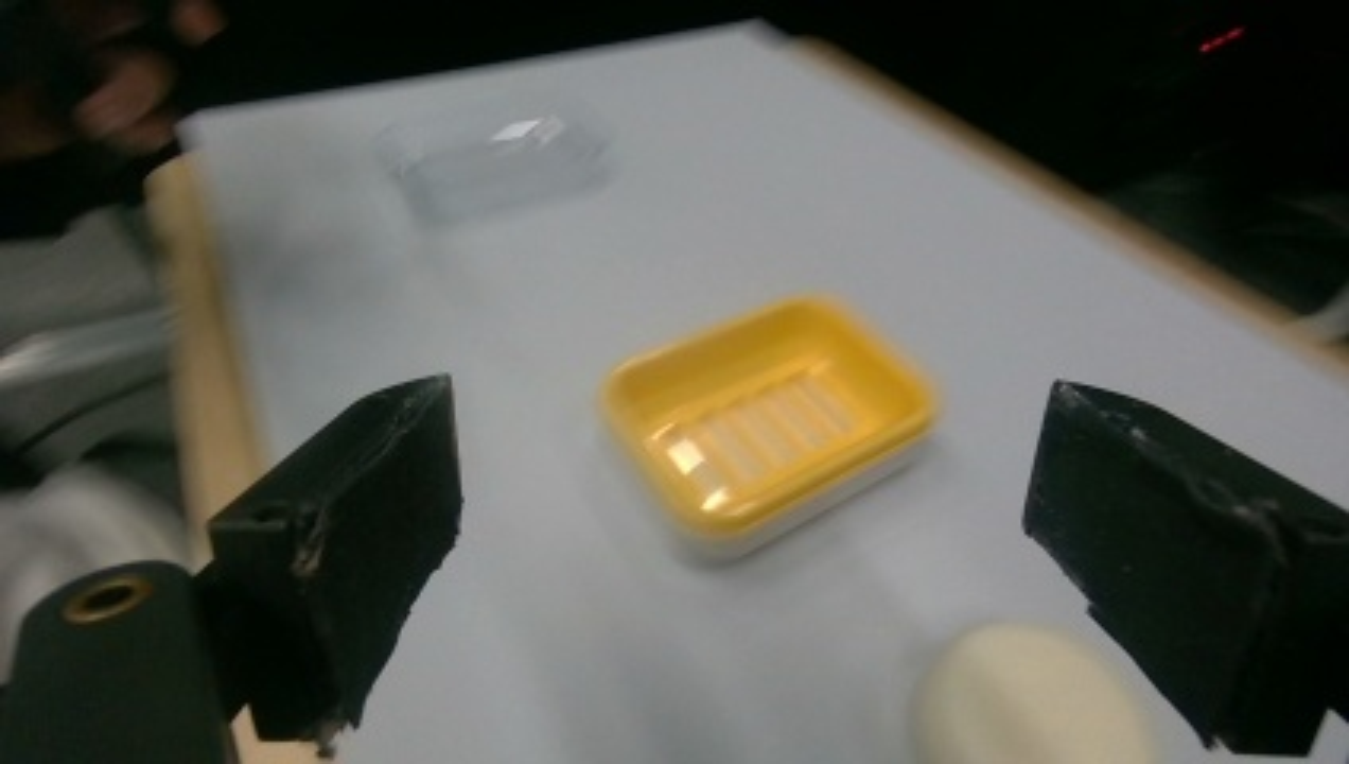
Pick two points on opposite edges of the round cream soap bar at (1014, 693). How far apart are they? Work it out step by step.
Real size ≈ 6.2 cm
Edges: (921, 693), (1131, 693)
Size in the image = 1131 − 921 = 210 px
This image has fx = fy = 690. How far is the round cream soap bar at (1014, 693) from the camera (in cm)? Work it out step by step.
Distance from the camera = focal length × real size ÷ size in the image = 690 × 6.2 ÷ 210 = 20.4 cm
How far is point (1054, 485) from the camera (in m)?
0.08
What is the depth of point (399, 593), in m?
0.07
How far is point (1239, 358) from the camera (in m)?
0.38
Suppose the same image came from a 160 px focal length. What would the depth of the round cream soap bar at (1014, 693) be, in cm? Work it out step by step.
Distance from the camera = focal length × real size ÷ size in the image = 160 × 6.2 ÷ 210 = 4.7 cm
